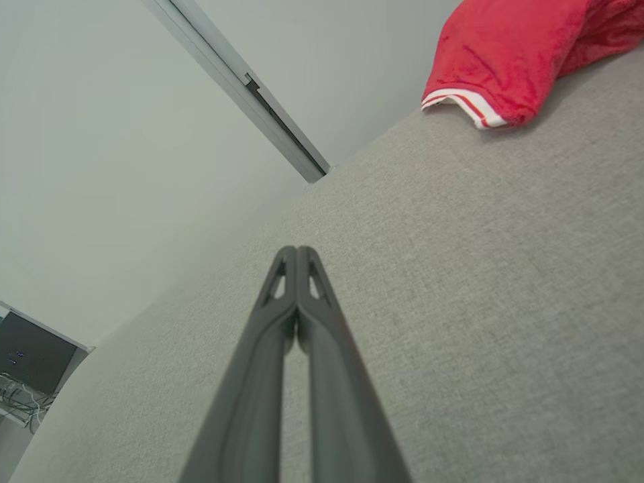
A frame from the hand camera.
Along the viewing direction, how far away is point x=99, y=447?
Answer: 323 mm
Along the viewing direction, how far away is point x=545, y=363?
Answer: 150 mm
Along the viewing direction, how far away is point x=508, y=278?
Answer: 183 mm
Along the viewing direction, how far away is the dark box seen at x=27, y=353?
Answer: 1754 mm
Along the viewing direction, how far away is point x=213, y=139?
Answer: 683 mm
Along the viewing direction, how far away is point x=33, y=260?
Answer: 858 mm
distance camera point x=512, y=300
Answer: 175 mm
